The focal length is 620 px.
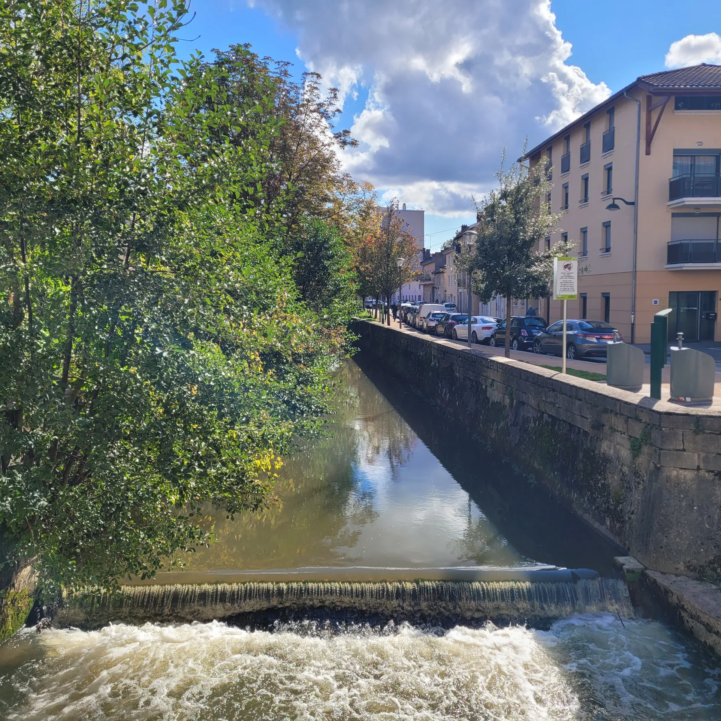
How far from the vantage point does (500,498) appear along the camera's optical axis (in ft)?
36.8

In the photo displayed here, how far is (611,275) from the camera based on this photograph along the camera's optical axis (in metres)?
29.2

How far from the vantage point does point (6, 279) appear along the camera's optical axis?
4.41m

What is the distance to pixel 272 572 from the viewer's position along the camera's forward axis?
761 cm

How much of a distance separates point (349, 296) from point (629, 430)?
1278 cm

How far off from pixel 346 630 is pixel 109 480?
3239 millimetres

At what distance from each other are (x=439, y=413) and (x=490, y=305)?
31.3m

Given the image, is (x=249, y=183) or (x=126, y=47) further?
(x=249, y=183)

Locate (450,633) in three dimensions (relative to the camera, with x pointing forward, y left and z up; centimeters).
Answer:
(680, -99, -300)

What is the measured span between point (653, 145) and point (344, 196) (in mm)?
13791

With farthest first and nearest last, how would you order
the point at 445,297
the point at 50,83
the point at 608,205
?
the point at 445,297 → the point at 608,205 → the point at 50,83

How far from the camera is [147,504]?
5492 mm

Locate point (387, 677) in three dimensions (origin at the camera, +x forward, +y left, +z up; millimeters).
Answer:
(6047, -266, -3101)

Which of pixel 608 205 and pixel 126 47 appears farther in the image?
pixel 608 205

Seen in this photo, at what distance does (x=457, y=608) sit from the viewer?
7.11 m

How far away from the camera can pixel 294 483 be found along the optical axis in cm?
1216

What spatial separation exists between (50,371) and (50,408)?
0.99 feet

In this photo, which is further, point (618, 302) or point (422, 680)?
point (618, 302)

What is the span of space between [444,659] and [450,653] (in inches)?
5.0

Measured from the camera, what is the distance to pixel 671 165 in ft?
87.6

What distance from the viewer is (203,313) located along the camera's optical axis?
5.40 m

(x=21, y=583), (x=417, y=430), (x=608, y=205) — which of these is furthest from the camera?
(x=608, y=205)

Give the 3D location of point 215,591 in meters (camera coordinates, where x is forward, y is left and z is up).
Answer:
(7.13, 1.67, -2.66)
